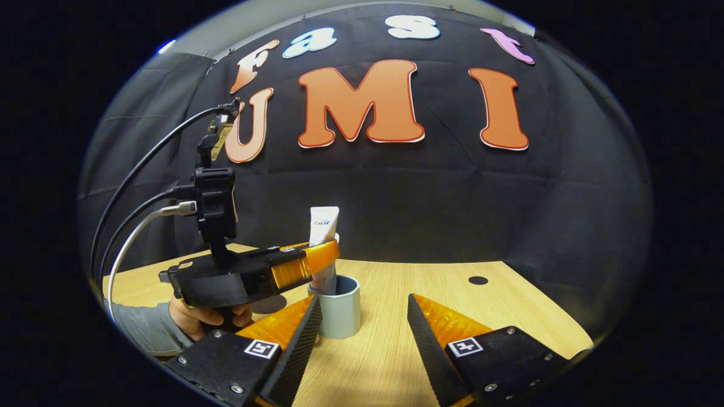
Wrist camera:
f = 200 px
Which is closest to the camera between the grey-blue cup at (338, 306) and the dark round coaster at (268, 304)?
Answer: Comparing the grey-blue cup at (338, 306) with the dark round coaster at (268, 304), the nearer to the camera is the grey-blue cup.
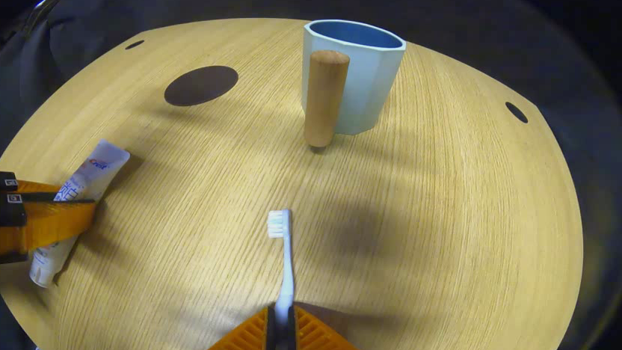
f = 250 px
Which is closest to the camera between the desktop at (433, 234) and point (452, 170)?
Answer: Comparing the desktop at (433, 234) with point (452, 170), the nearer to the camera is the desktop at (433, 234).
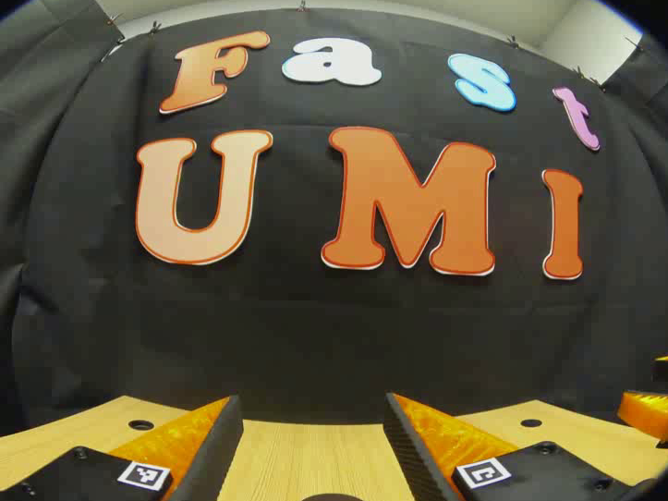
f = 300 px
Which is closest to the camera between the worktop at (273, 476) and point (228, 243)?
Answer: Comparing the worktop at (273, 476) with point (228, 243), the nearer to the camera is the worktop at (273, 476).
